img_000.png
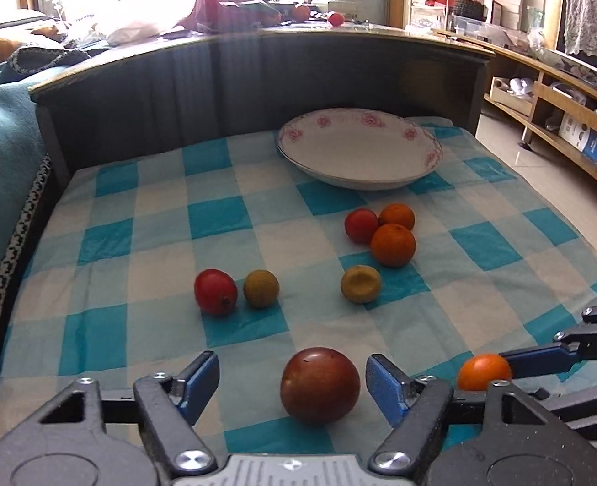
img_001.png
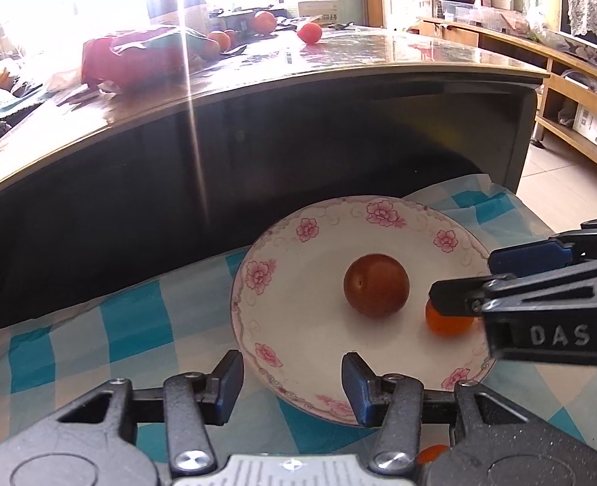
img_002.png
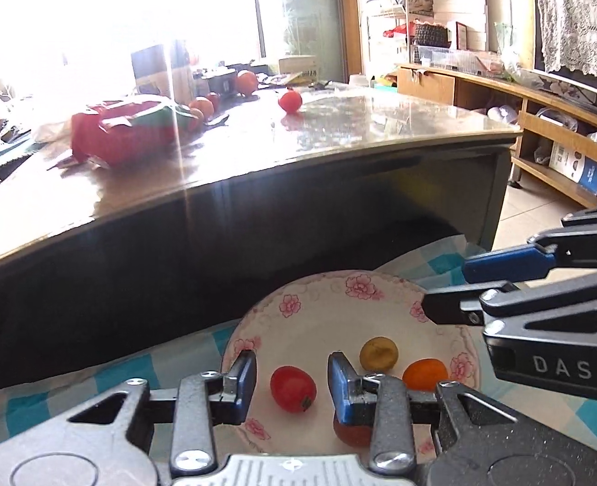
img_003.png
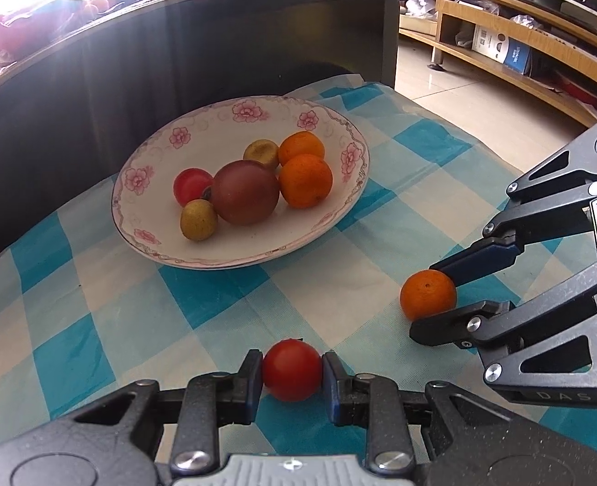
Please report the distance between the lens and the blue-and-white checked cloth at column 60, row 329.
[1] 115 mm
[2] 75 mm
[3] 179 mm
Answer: 3
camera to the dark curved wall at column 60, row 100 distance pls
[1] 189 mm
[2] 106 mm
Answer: 1
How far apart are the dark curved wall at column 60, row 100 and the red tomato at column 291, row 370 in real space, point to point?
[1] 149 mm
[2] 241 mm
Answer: 2
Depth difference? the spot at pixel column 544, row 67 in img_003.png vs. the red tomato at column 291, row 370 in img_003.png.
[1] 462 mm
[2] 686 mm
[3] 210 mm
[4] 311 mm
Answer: 2
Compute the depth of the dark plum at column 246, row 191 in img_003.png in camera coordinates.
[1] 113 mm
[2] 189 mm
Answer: 2
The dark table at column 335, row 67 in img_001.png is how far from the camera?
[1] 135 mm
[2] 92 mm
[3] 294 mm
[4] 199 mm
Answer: 4
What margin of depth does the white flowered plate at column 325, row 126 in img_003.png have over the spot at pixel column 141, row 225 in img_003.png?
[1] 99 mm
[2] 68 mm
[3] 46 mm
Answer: 3
